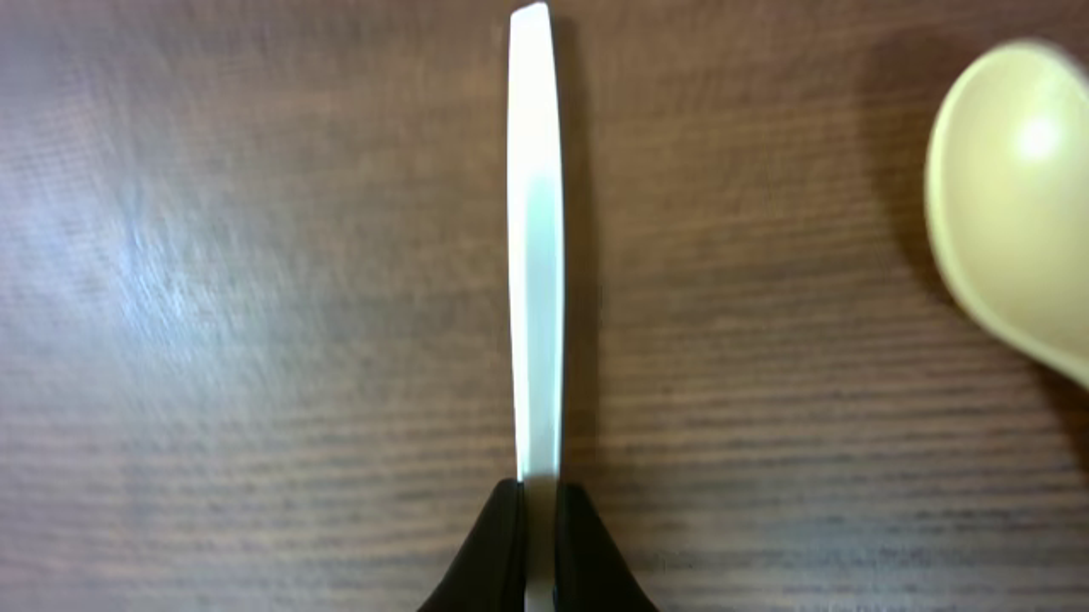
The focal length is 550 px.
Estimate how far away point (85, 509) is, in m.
0.113
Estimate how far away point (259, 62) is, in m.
0.108
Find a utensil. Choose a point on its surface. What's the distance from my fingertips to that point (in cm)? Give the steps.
Where the fingertips would meet: pixel (538, 506), depth: about 9.5 cm
Utensil: pixel (1008, 158), depth: about 8.6 cm
Forward = object depth - fingertip depth = 8.6 - 9.5 = -0.9 cm
Right of the fingertips: about 7.4 cm
Down from the fingertips: about -5.8 cm
Total distance = sqrt(forward^2 + right^2 + down^2) = sqrt((-0.9)^2 + 7.4^2 + (-5.8)^2) = 9.4 cm
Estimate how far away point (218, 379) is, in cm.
11.0
